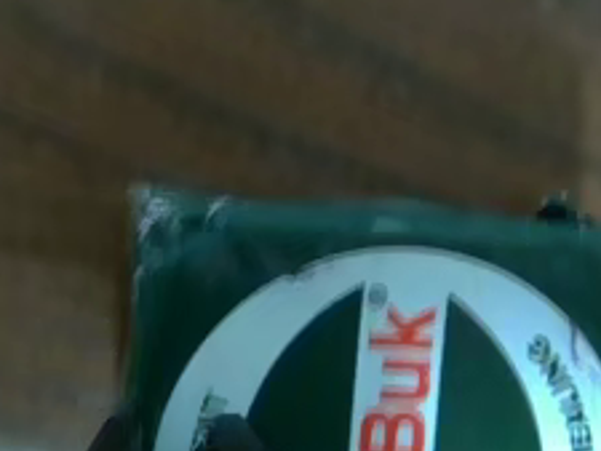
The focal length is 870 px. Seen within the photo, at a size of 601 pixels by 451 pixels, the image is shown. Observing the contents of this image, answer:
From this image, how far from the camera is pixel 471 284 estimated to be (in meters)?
0.10

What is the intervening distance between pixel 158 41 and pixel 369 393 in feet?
0.19

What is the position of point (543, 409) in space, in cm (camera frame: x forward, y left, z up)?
(10.2, -2.6, -2.0)

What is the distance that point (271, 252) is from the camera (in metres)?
0.10

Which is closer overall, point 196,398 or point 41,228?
point 196,398

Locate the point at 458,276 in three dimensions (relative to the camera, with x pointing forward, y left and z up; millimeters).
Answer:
(99, -17, -5)

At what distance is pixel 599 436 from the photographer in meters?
0.10

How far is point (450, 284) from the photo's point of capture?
0.325 ft

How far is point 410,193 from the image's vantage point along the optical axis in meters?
0.13

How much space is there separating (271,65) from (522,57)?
3.7cm

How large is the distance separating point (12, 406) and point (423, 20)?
0.08 m

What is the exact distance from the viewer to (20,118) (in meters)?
0.12

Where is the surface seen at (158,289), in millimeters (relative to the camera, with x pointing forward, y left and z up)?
(96, 16, -7)

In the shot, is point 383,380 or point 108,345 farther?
point 108,345

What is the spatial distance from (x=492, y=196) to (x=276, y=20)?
0.04m

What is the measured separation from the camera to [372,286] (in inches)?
3.84

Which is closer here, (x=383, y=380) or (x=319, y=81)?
(x=383, y=380)

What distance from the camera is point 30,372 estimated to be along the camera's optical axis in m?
0.12

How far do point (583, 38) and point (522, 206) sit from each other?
26mm

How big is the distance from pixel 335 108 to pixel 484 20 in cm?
2.6

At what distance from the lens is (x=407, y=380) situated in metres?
0.10
